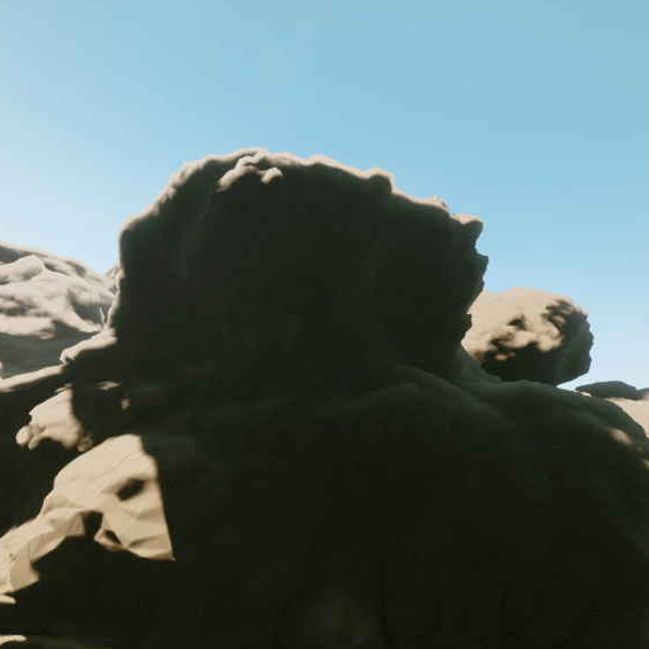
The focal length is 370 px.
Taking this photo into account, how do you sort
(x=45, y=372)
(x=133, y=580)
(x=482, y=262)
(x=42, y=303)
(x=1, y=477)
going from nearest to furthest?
(x=133, y=580) → (x=1, y=477) → (x=45, y=372) → (x=482, y=262) → (x=42, y=303)

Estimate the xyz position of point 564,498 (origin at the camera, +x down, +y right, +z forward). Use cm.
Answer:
(995, 1378, 2052)

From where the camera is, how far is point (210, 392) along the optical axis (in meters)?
31.0

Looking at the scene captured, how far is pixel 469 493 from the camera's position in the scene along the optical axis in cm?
2175

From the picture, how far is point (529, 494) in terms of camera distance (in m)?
20.5

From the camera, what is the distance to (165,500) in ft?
69.1

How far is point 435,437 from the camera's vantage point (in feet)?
83.5

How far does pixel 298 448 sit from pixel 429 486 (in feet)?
30.5

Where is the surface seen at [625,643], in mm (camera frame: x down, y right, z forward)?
(15967, 15065, 17683)

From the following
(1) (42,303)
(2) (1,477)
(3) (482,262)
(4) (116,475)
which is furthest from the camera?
(1) (42,303)

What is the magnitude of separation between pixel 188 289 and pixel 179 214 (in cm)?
634

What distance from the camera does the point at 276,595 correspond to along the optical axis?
19.9 metres

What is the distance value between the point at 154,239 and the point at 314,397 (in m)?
19.1

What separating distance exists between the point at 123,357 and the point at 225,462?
43.2ft

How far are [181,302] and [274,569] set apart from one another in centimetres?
2158

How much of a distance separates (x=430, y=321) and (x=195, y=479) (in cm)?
2460

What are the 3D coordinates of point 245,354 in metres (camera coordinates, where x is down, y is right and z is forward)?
(2.64, -6.82, 32.10)

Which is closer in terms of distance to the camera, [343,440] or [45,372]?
[343,440]

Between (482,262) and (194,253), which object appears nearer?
(194,253)

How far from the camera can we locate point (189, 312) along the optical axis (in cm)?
3224

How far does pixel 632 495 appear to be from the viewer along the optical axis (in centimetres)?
2020

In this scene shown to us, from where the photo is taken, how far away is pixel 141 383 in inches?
1131
